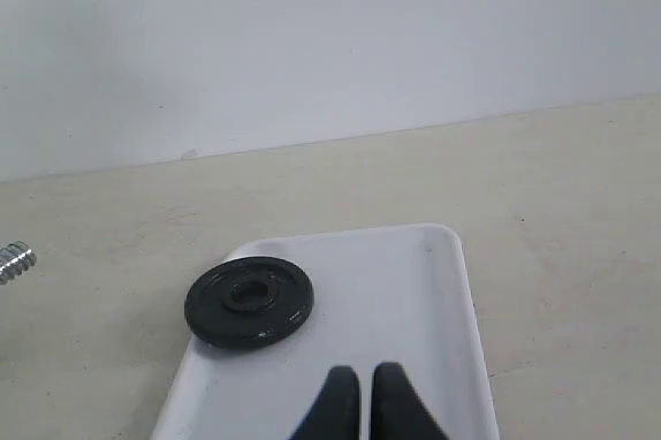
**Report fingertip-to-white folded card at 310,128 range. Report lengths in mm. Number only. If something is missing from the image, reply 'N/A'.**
N/A

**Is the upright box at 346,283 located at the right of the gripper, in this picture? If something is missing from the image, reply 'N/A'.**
N/A

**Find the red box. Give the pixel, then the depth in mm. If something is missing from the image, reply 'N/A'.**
N/A

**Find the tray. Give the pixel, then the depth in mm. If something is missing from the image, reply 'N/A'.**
443,334, 380 millimeters

